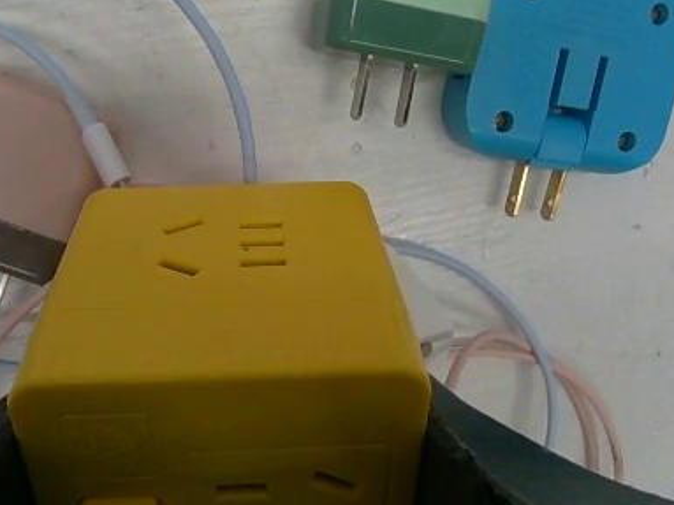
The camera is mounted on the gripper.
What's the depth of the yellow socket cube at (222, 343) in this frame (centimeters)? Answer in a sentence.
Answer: The scene depth at the yellow socket cube at (222, 343) is 10 cm.
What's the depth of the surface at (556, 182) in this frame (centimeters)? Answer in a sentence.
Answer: The scene depth at the surface at (556, 182) is 21 cm.
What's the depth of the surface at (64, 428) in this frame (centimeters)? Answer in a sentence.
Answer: The scene depth at the surface at (64, 428) is 9 cm.
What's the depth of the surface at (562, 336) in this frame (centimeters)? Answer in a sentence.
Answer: The scene depth at the surface at (562, 336) is 24 cm.
